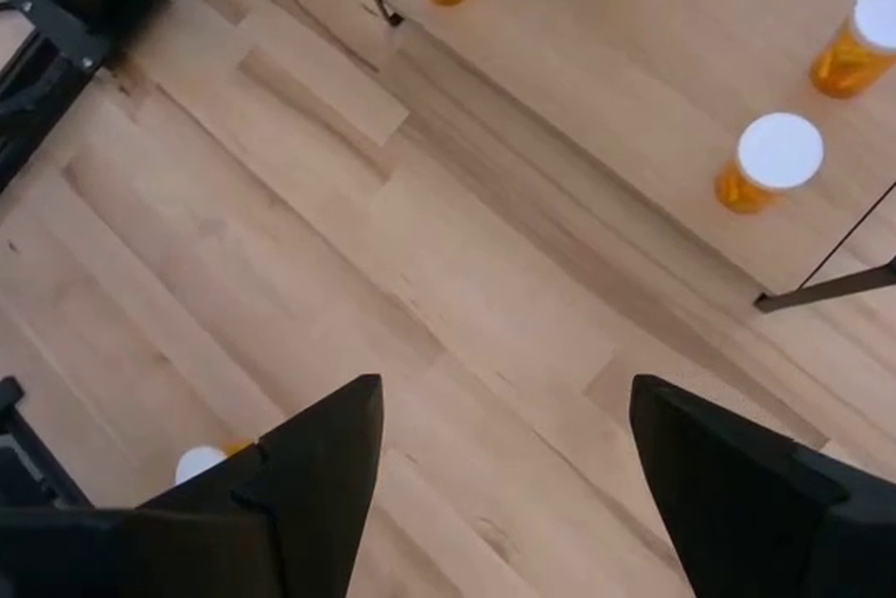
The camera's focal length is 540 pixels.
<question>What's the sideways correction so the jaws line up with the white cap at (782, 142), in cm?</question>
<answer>Estimate: 17.2 centimeters right.</answer>
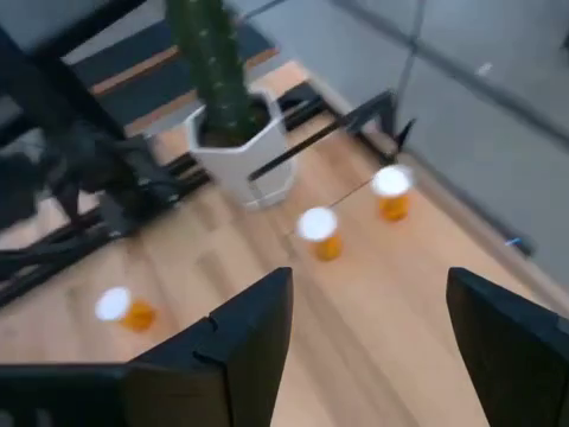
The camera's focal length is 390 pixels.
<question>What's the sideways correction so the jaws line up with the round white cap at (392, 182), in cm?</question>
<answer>Estimate: 5.6 centimeters right.</answer>
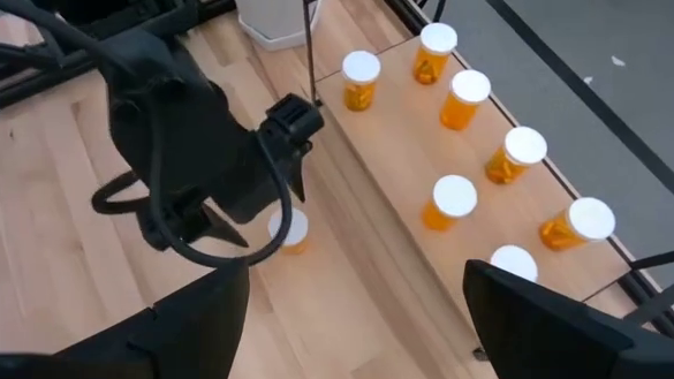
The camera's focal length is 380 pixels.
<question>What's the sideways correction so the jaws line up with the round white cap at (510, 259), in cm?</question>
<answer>Estimate: 16.8 centimeters right.</answer>
